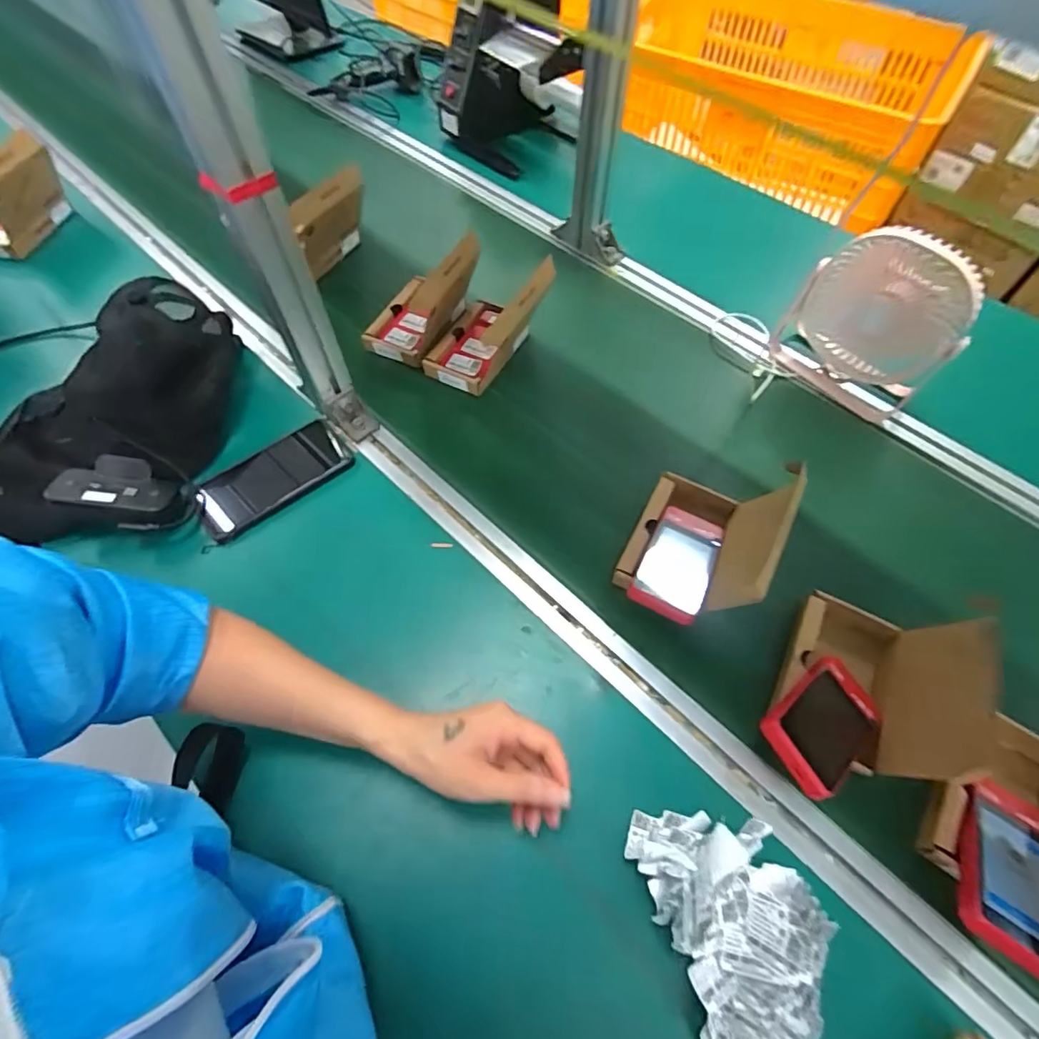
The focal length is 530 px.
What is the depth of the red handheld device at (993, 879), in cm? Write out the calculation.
Endpoints: (981, 780), (1038, 978)
Actual span ≈ 14.9 cm
Apparent span = √((1038 − 981)² + (978 − 780)²) = 206 px
Distance from the camera = focal length × actual span ÷ apparent span = 530 × 14.9 ÷ 206 = 38.3 cm
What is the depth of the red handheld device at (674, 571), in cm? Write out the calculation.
Endpoints: (692, 514), (659, 614)
Actual span ≈ 10.0 cm
Apparent span = √((692 − 659)² + (614 − 514)²) = 105 px
Distance from the camera = focal length × actual span ÷ apparent span = 530 × 10.0 ÷ 105 = 50.5 cm
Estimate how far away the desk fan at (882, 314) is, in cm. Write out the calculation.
Endpoints: (752, 400), (980, 273)
Actual span ≈ 30.0 cm
Apparent span = √((980 − 752)² + (400 − 273)²) = 261 px
Distance from the camera = focal length × actual span ÷ apparent span = 530 × 30.0 ÷ 261 = 60.9 cm
